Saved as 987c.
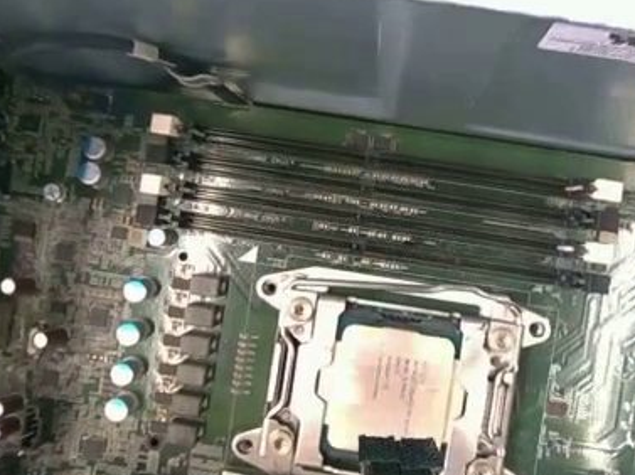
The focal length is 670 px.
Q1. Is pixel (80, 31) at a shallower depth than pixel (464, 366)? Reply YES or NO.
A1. YES

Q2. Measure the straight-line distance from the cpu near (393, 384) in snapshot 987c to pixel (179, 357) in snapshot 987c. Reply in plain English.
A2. approx 0.077 m

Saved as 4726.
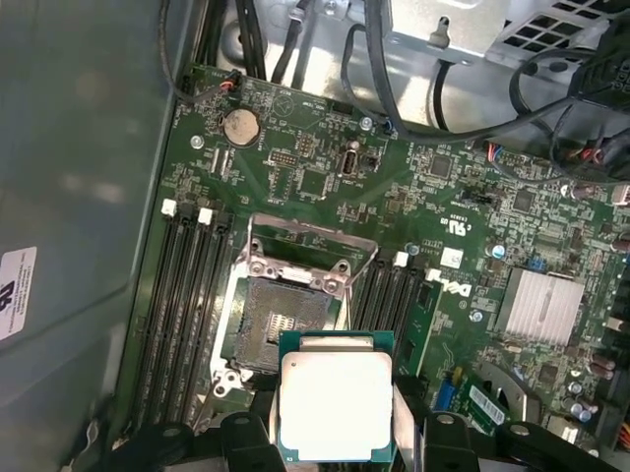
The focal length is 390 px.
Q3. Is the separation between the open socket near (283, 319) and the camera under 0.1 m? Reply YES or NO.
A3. NO

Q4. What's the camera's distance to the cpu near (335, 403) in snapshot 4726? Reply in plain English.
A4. I'd say 0.142 m.

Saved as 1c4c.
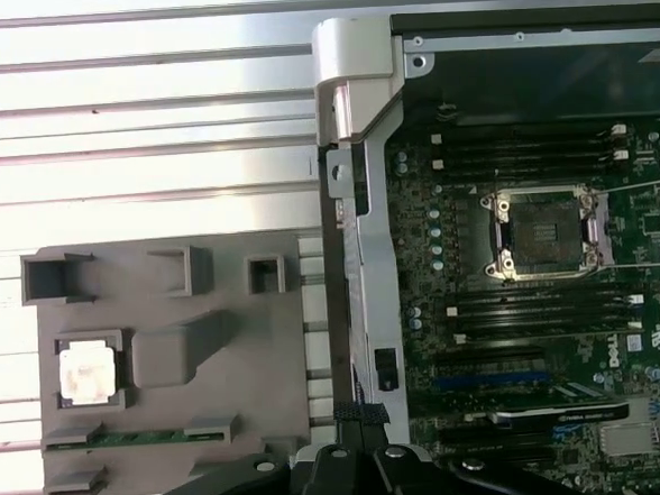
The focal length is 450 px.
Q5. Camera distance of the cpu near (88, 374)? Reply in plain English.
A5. It's 0.346 m away.

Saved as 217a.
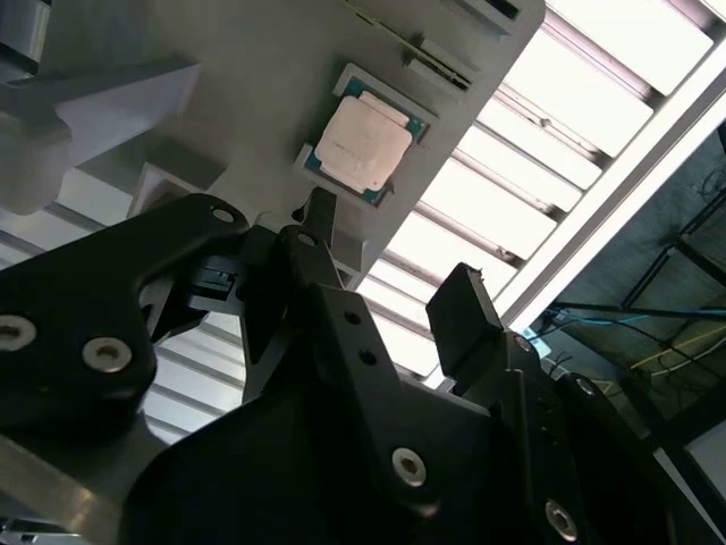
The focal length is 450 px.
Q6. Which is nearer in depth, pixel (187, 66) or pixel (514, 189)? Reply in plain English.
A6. The nearer one is pixel (187, 66).

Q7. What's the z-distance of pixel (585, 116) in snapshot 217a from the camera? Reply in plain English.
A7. Somewhere near 0.253 m.

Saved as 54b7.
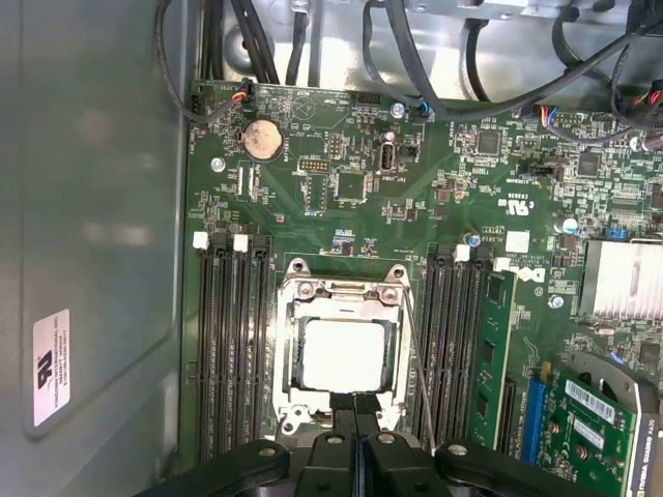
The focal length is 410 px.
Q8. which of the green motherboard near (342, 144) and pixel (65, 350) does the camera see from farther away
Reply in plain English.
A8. That's the green motherboard near (342, 144).

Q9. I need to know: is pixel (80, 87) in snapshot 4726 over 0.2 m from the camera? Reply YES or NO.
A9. NO

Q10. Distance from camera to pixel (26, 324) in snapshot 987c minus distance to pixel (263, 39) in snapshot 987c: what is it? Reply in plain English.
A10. 0.073 m.

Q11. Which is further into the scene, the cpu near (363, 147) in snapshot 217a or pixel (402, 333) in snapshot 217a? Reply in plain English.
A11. Pixel (402, 333) in snapshot 217a sits farther back.

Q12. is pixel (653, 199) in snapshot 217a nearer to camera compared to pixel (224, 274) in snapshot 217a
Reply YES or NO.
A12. NO

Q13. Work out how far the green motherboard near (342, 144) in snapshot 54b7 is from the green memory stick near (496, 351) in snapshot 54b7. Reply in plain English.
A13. About 0.137 m apart.

